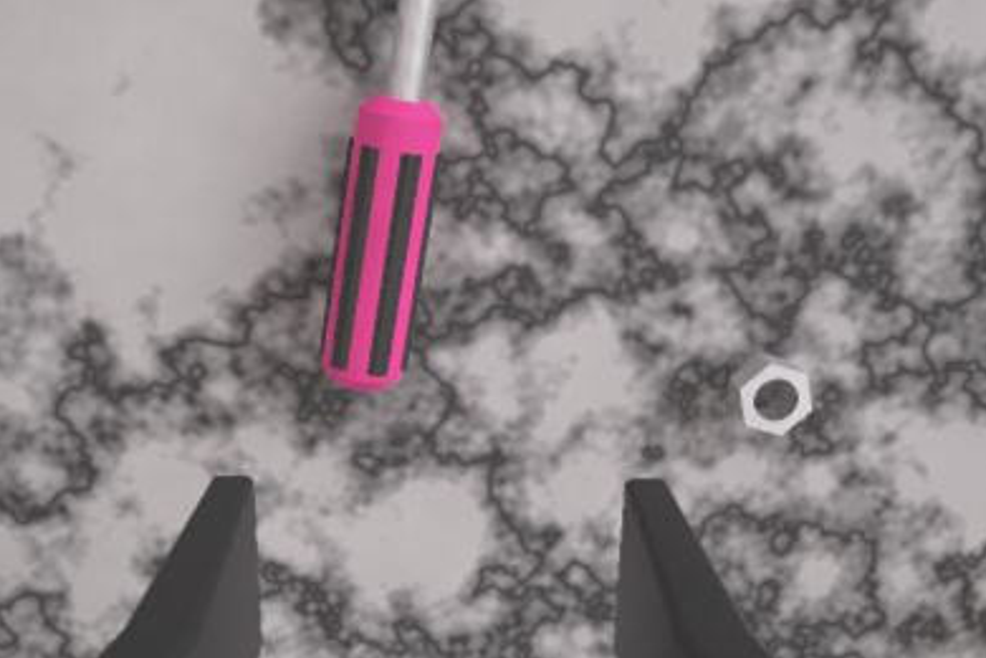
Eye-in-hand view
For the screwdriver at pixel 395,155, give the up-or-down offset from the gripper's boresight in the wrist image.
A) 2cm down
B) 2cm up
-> B
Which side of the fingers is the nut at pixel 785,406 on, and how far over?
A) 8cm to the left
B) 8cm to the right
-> B
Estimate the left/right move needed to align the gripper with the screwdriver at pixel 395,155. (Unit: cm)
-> 1cm to the left.
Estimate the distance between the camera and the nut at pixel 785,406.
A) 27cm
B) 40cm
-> A
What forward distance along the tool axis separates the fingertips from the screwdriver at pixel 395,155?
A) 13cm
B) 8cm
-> A
